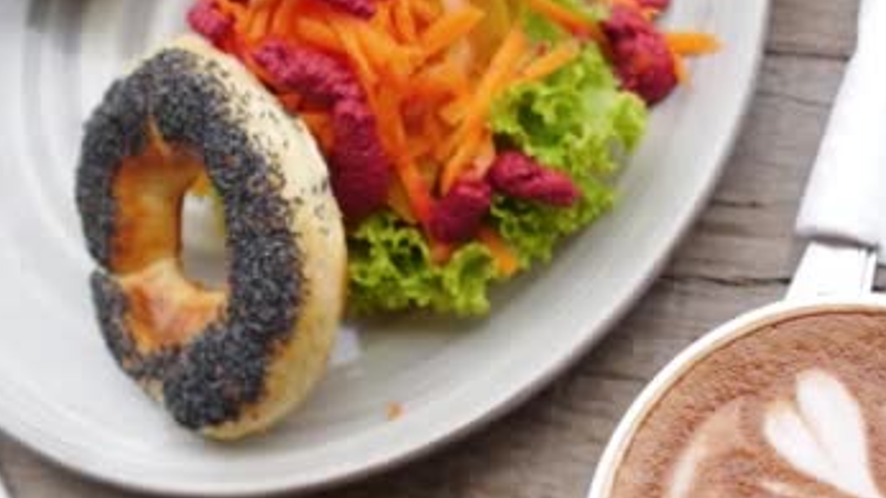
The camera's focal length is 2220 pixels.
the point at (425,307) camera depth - 0.525 meters.
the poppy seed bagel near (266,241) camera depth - 0.493 meters.
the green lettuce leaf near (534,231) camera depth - 0.511 meters.
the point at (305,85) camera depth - 0.507 meters.
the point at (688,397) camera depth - 0.440 meters.
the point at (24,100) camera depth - 0.554 meters.
